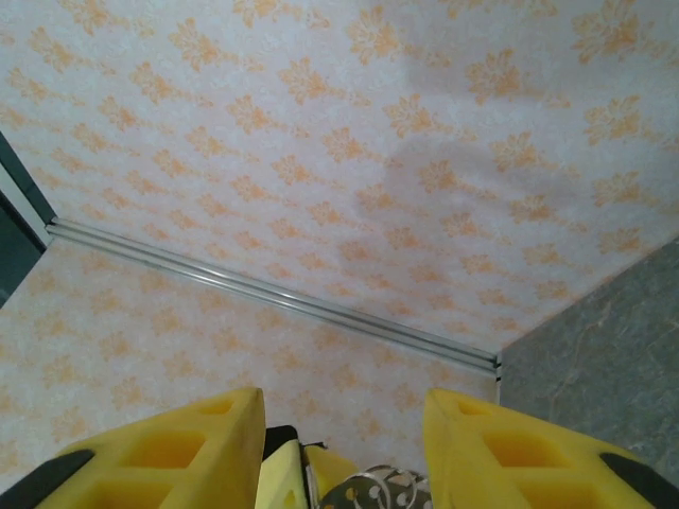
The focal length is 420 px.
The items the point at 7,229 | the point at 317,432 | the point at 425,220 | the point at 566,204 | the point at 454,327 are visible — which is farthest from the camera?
the point at 7,229

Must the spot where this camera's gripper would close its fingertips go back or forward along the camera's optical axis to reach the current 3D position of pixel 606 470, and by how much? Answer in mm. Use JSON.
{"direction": "back", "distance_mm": 34}

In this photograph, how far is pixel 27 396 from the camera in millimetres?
692

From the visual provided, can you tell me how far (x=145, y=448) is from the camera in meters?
0.069

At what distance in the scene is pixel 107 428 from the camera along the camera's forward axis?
690 millimetres

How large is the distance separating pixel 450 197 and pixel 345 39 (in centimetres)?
23.6

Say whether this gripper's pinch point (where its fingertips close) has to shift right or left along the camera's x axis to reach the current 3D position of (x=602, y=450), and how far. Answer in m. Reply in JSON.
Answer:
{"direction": "right", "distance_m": 0.040}

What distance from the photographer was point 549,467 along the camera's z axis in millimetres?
63

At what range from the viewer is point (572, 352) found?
601 mm

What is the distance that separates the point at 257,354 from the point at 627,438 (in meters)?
0.595

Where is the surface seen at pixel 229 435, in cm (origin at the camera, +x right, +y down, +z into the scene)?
(-1.9, 3.1, 6.9)

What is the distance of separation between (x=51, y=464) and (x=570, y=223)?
0.568m

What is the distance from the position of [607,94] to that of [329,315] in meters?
0.611

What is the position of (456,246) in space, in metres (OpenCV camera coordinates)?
(0.167, -0.007, 0.614)

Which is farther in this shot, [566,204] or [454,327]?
[454,327]

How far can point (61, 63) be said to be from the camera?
1.672 feet

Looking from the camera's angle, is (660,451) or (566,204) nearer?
(660,451)

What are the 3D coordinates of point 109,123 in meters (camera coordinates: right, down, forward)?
(-0.329, -0.180, 0.579)

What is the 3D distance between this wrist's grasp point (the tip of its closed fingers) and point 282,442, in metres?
0.178

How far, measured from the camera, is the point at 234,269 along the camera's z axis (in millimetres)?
845

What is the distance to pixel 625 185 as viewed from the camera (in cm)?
45.4

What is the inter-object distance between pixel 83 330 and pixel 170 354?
0.166m

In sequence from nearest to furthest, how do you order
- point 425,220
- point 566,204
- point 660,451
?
point 660,451 → point 566,204 → point 425,220

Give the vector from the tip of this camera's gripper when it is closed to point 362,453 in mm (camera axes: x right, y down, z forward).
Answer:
(33, 331, 654)

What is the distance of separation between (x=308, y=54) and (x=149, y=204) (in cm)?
44.2

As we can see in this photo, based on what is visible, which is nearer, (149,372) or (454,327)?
(149,372)

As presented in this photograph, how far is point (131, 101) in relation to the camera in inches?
21.07
